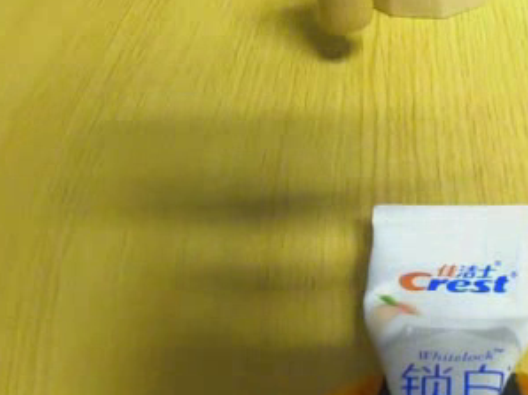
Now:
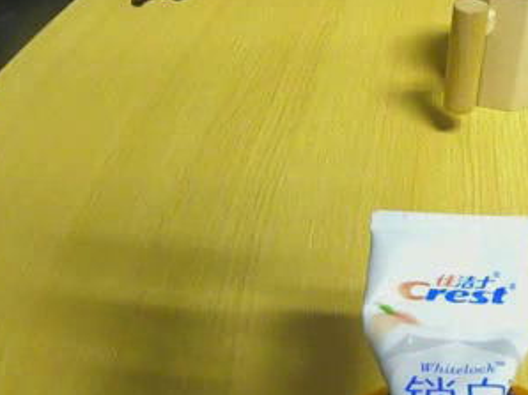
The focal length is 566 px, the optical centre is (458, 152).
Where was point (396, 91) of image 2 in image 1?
[272, 10]
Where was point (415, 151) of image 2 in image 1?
[303, 90]
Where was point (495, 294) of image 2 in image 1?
moved
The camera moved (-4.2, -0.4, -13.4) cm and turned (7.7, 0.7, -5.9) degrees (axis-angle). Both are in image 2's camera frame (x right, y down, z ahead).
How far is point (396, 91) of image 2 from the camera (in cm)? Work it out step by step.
Same point in image 1: (272, 10)
Lens distortion: too large to triangulate
Depth by eye ≈ 40.9 cm
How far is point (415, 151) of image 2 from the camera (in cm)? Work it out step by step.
Same point in image 1: (303, 90)
Lens distortion: too large to triangulate
Depth by eye ≈ 36.2 cm
